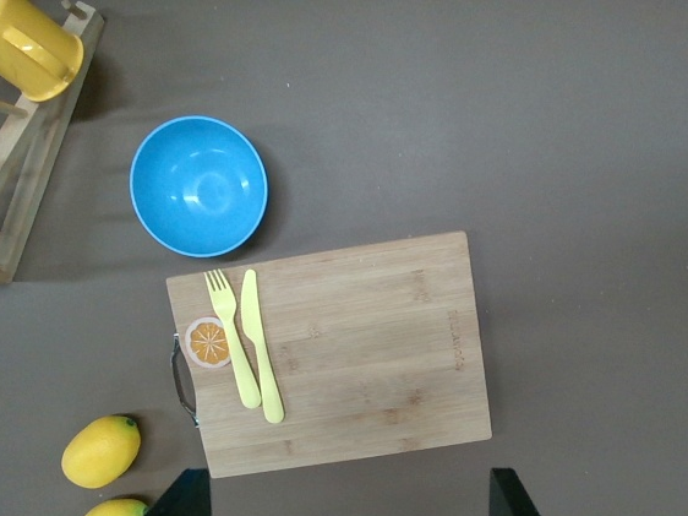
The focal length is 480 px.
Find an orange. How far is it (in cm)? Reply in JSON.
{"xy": [207, 349], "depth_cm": 51.9}
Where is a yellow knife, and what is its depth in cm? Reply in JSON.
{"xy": [250, 300], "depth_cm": 51.3}
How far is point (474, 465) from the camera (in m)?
0.556
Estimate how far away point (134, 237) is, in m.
0.518
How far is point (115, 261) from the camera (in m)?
0.522
